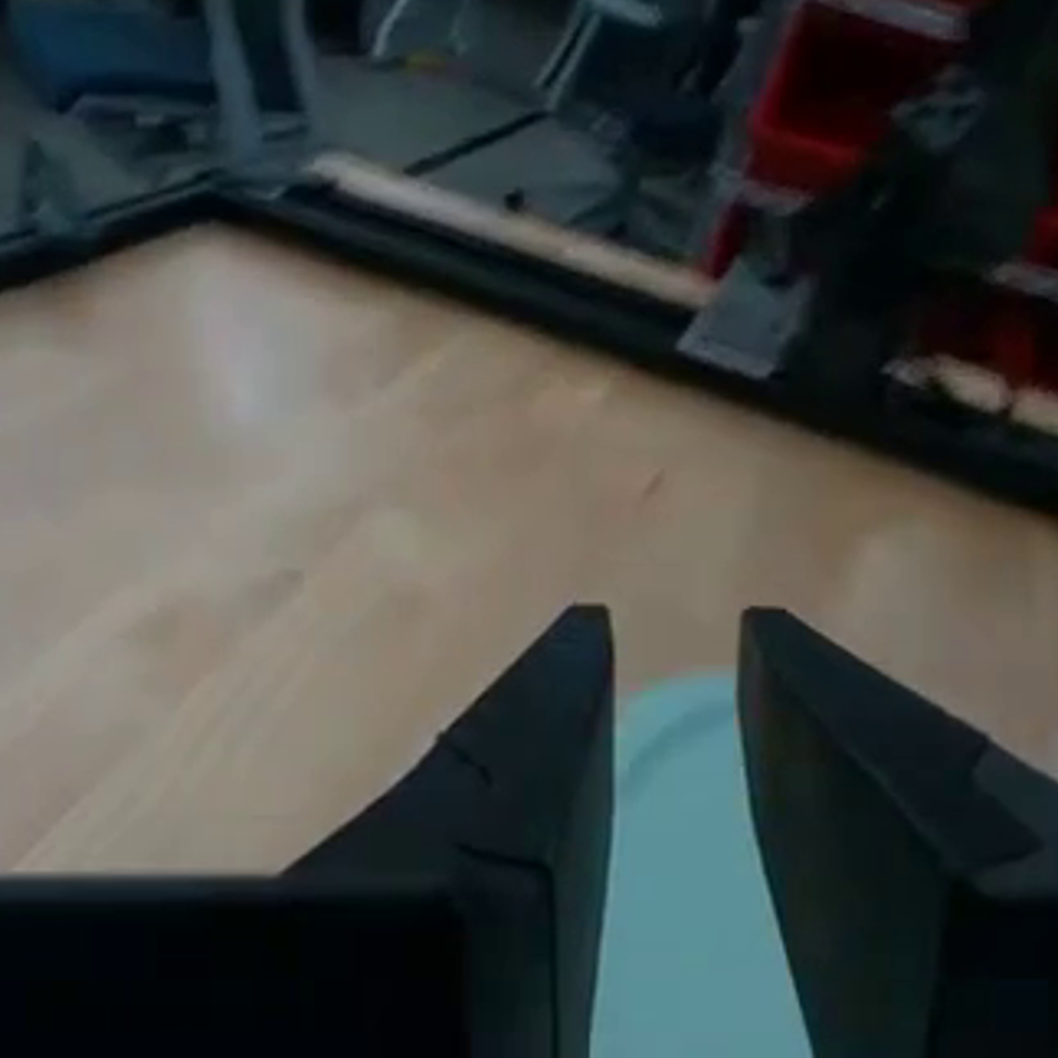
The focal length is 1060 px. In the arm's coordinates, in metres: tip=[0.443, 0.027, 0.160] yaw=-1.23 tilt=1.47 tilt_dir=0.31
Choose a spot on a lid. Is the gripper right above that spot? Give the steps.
Lid: pixel (673, 813)
Spot straight below the gripper: below the picture
Error right in the picture ≈ 0.056 m
Error up in the picture ≈ 0.141 m
Picture right, in the arm's axes = (cos(yaw), sin(yaw)) = (cos(-1.23), sin(-1.23)) = (0.334, -0.942)
Picture up, in the arm's axes = (-sin(yaw), cos(yaw)) = (0.942, 0.334)
Move = error right * picture right + error up * picture up = 0.056 * (0.334, -0.942) + 0.141 * (0.942, 0.334) = (0.152, -0.006) m
Target = tip + move = (0.443, 0.027) + (0.152, -0.006) = (0.595, 0.021) m
Length of the move = sqrt(0.152^2 + (-0.006)^2) = 0.152 m
Lined up (within 0.02 m)? 0.152 >= 0.02, so no
